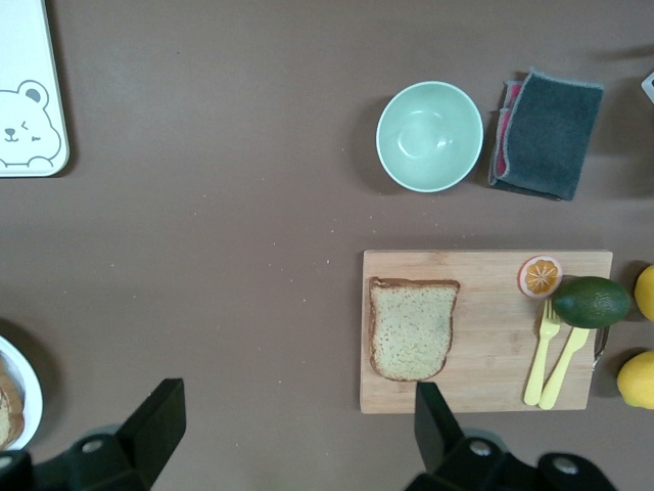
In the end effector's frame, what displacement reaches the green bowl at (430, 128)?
5.3 inches to the right, 6.5 inches up, 12.8 inches forward
